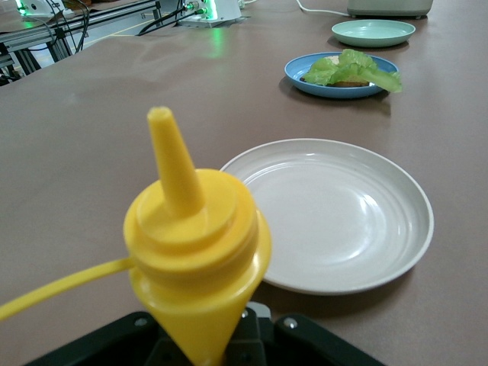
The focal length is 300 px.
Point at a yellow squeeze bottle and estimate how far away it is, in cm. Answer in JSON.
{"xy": [197, 236], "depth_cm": 7.9}
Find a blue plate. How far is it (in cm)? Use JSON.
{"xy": [297, 68], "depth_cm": 56.3}
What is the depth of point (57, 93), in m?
0.58
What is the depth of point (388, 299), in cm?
21.7
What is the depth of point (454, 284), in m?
0.22
